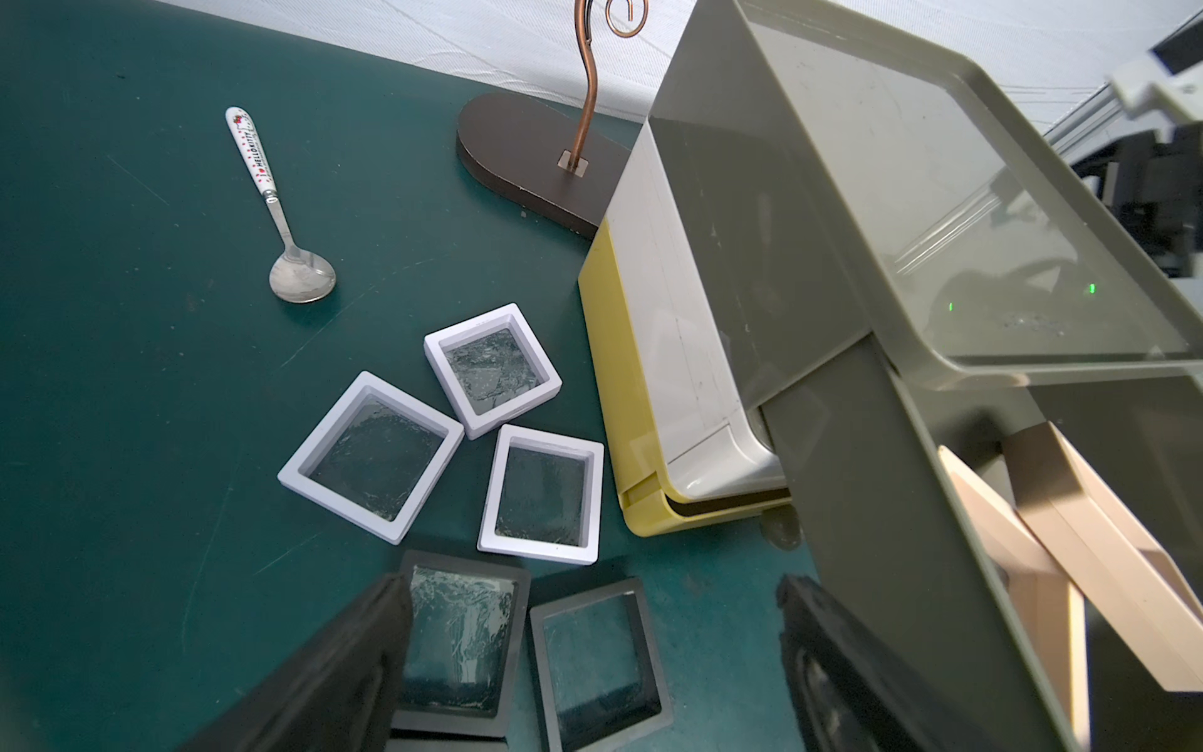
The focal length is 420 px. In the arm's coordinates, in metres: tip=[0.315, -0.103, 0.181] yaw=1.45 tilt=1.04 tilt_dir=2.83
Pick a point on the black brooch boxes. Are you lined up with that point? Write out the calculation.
Black brooch boxes: at (596, 660)
Spot straight below the gripper: (502, 620)
Error right in the picture ≈ 0.056 m
Error up in the picture ≈ -0.017 m
Picture right, in the arm's axes = (cos(yaw), sin(yaw)) = (cos(1.45), sin(1.45)) = (0.121, 0.993)
Picture up, in the arm's axes = (-sin(yaw), cos(yaw)) = (-0.993, 0.121)
Move = error right * picture right + error up * picture up = 0.056 * (0.121, 0.993) + (-0.017) * (-0.993, 0.121) = (0.024, 0.054) m
New position = tip + move = (0.315, -0.103) + (0.024, 0.054) = (0.339, -0.049) m
Distance to move = sqrt(0.024^2 + 0.054^2) = 0.059 m
Lined up (within 0.02 m)? 0.059 >= 0.02, so no
